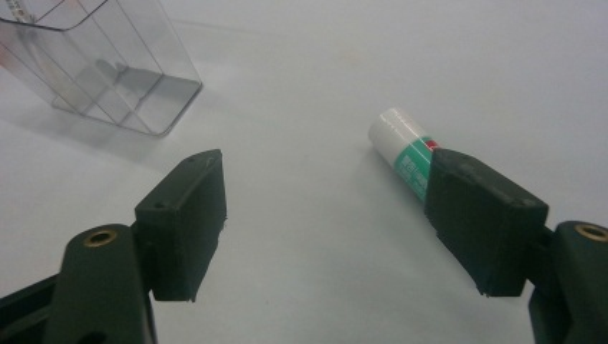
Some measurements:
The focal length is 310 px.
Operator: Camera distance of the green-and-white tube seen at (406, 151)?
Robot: 160mm
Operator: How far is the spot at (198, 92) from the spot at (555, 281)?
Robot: 239mm
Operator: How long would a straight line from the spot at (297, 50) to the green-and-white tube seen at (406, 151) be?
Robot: 141mm
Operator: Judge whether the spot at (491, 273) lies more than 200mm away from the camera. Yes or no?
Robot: No
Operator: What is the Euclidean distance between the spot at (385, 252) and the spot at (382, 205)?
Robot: 26mm
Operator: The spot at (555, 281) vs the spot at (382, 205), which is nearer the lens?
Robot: The spot at (555, 281)
